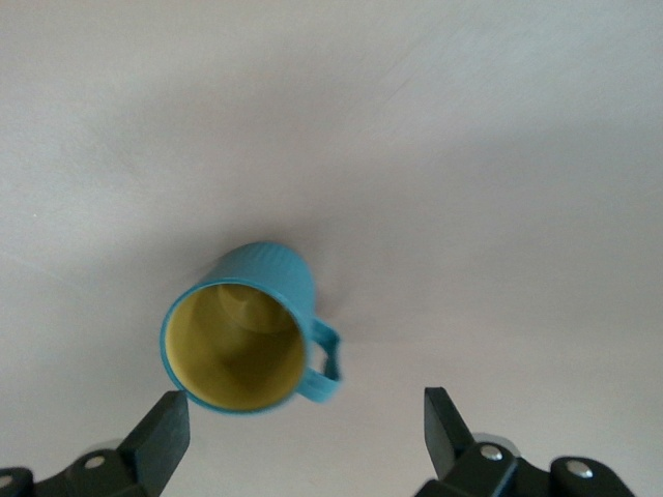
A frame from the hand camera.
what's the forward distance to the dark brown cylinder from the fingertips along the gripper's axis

The camera can't see the dark brown cylinder from here.

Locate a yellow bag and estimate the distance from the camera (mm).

This photo doesn't show any yellow bag.

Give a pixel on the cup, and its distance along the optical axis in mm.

(243, 331), 302 millimeters

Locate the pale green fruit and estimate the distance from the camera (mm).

No pale green fruit in view, so I can't say.

